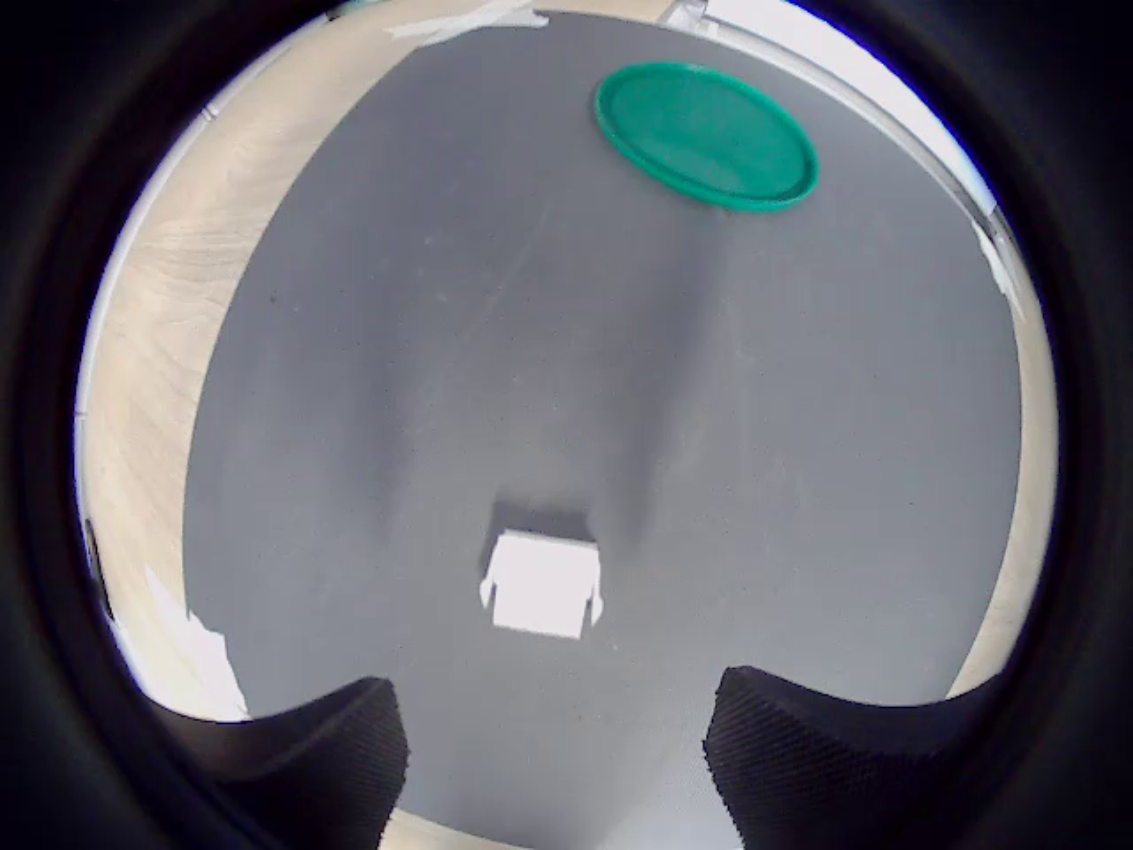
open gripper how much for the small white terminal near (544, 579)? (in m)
I'd put it at 0.029 metres.
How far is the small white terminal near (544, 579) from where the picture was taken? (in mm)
It's about 121 millimetres away.
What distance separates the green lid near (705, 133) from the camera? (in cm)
Its depth is about 13.7 centimetres.
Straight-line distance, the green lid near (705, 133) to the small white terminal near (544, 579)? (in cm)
Just about 15.5 centimetres.
